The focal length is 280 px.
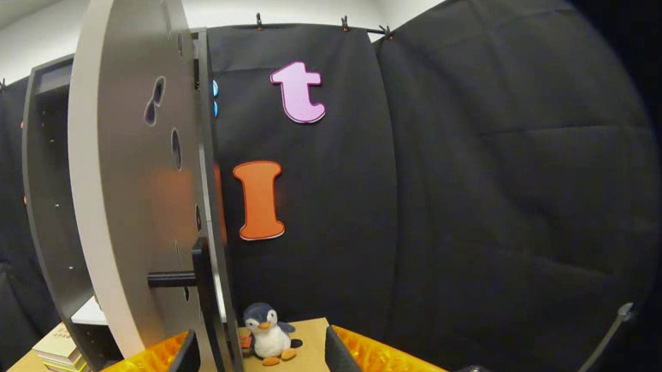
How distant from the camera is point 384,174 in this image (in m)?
1.06

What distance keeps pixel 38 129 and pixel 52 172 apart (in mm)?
115

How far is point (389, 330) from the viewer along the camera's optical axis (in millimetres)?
1105

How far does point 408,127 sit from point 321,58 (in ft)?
1.46

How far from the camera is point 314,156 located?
3.232 feet

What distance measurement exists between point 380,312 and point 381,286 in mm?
145

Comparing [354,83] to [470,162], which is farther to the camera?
[354,83]

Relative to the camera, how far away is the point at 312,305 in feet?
3.25

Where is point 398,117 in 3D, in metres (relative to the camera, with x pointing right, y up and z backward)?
(0.285, 0.314, -1.082)

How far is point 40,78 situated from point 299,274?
3.432 feet

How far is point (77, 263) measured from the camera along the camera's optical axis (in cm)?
40.8

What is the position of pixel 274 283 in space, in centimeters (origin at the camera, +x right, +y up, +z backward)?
(-19.6, -40.9, -95.3)

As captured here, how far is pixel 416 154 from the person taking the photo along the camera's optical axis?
1040 mm

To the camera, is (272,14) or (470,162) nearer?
(470,162)

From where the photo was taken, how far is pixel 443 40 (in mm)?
841

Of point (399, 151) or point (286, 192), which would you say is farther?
point (399, 151)

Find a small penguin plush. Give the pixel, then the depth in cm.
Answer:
(268, 334), 61.6 cm

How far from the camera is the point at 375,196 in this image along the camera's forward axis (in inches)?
41.19

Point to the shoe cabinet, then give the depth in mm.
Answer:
(44, 180), 327 mm
